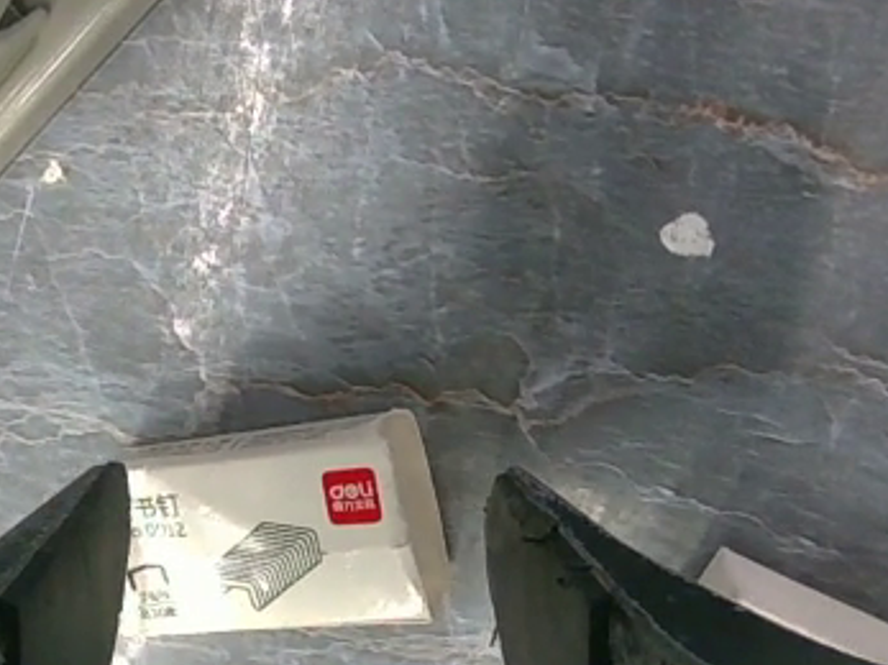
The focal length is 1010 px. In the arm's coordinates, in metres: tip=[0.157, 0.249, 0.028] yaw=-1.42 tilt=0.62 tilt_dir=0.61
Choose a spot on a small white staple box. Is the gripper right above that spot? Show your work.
Small white staple box: at (272, 553)
Spot straight below the gripper: (309, 484)
Error right in the image ~ -0.006 m
Error up in the image ~ -0.012 m
Image right, in the arm's axes = (cos(yaw), sin(yaw)) = (cos(-1.42), sin(-1.42)) = (0.150, -0.989)
Image up, in the arm's axes = (-sin(yaw), cos(yaw)) = (0.989, 0.150)
Move = error right * image right + error up * image up = -0.006 * (0.150, -0.989) + (-0.012) * (0.989, 0.150) = (-0.013, 0.004) m
Target = tip + move = (0.157, 0.249) + (-0.013, 0.004) = (0.144, 0.253) m
Length of the move = sqrt((-0.013)**2 + 0.004**2) = 0.014 m
Lined up (within 0.02 m)? 0.014 < 0.02, so yes
